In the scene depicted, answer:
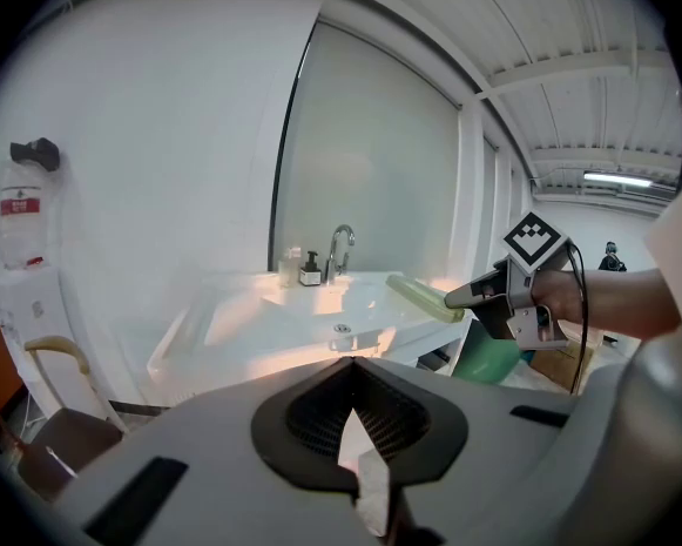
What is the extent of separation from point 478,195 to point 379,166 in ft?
3.490

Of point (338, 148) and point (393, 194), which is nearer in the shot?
point (338, 148)

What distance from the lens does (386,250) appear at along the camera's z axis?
114.2cm

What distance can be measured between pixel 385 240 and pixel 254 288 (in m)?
0.826

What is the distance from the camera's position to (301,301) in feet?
2.234

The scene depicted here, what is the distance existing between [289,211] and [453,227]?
4.686 feet

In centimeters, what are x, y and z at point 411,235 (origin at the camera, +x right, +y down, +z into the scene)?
(51.0, -27.2, 120.7)

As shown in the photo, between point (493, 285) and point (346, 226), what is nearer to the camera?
point (493, 285)

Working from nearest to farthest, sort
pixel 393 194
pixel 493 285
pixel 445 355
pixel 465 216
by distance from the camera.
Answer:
pixel 493 285
pixel 445 355
pixel 393 194
pixel 465 216

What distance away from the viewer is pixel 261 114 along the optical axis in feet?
1.730

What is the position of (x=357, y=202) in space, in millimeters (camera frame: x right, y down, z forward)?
(92, -406, 968)

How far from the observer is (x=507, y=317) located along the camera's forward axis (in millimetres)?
171

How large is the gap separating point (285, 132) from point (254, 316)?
847mm

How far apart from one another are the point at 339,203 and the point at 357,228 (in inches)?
6.99

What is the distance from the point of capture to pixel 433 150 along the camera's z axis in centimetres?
112.3

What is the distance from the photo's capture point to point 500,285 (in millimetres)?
176

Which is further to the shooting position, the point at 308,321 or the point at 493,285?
the point at 308,321

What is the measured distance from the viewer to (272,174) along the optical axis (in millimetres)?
620

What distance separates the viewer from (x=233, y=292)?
579mm

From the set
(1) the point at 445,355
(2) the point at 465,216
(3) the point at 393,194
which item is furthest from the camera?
(2) the point at 465,216

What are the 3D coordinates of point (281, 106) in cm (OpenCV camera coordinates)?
(-25.7, -68.4, 54.4)

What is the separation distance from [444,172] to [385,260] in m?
0.953

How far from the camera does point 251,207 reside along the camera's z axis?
2.045 ft
